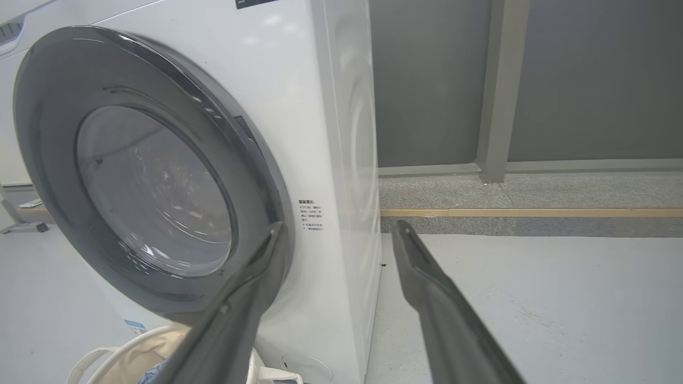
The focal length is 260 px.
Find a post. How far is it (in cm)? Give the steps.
Position in the image: (497, 90)
Opposite edges: (484, 89), (518, 92)
Apparent size = sqrt((518 - 484)^2 + (92 - 89)^2) = 34 px
Actual size ≈ 12.1 cm
Depth = focal length * actual size / apparent size = 260 * 12.1 / 34 = 92.5 cm
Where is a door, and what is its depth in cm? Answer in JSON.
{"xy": [59, 175], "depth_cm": 43.4}
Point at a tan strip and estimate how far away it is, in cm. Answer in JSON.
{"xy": [533, 212], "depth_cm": 91.8}
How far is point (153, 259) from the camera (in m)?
0.499
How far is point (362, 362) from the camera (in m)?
0.518
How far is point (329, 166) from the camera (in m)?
0.321
